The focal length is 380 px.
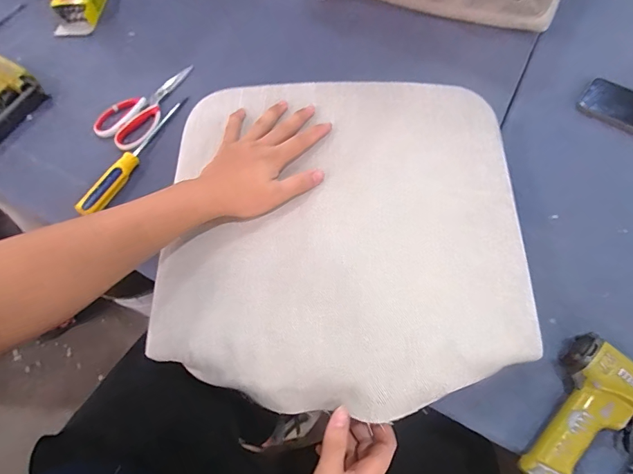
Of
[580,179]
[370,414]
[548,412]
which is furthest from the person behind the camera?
[580,179]

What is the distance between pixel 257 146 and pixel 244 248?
131mm

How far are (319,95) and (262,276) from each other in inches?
10.93

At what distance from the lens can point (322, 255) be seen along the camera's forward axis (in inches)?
17.76

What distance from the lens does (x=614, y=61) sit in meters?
0.653

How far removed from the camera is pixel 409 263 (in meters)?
0.443

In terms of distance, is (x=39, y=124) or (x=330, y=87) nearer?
(x=330, y=87)

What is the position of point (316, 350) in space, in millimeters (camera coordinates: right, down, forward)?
(0, 119, 403)

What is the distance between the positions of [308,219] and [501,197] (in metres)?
0.240

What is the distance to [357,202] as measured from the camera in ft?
1.568

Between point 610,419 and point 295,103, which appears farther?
point 295,103

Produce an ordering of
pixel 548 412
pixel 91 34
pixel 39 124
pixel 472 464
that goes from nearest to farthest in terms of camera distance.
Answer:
pixel 548 412 < pixel 472 464 < pixel 39 124 < pixel 91 34

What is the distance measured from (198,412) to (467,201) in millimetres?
444

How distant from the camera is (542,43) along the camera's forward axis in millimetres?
681

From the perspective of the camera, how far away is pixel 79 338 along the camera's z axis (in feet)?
4.371

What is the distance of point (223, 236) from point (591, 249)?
0.487m

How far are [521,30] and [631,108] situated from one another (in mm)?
227

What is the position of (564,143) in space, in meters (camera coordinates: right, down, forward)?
(0.391, -0.148, 0.599)

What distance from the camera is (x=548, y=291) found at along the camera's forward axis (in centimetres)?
49.5

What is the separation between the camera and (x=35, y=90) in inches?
26.51

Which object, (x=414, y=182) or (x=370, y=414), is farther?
(x=414, y=182)

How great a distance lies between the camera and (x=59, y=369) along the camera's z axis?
131.4cm

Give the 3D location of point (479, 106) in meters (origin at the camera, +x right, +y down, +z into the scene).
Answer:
(0.236, -0.189, 0.551)
